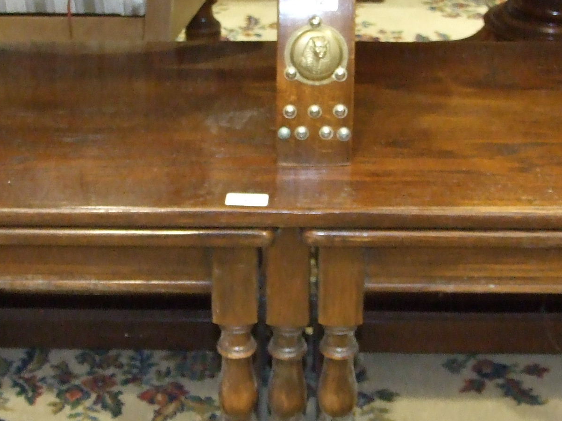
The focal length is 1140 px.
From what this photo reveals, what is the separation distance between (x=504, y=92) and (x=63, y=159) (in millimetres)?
500

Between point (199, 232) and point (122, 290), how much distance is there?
0.37 ft

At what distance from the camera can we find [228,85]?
130 cm

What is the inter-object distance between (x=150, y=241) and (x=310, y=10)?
10.5 inches

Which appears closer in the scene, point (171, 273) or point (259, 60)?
point (171, 273)

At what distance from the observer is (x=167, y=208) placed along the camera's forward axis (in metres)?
1.06

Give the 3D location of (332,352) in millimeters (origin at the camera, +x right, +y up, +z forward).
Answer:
(52, -143, 1164)

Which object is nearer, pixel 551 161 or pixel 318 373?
pixel 551 161

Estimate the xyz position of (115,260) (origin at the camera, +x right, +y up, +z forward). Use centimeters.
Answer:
(-16, -5, 111)

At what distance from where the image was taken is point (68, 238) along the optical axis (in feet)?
3.54

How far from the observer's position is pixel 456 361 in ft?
5.02

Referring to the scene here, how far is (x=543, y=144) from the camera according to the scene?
1170 millimetres

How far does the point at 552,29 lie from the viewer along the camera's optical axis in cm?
184

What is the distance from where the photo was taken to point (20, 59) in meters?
1.37

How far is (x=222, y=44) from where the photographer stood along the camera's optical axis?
1.40 metres

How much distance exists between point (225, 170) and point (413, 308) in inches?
19.1

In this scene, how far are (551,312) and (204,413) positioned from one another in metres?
0.47

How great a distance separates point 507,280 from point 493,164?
12cm

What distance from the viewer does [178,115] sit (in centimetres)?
123

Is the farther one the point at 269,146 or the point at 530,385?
the point at 530,385

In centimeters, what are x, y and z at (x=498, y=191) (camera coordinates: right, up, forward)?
(21, 2, 108)
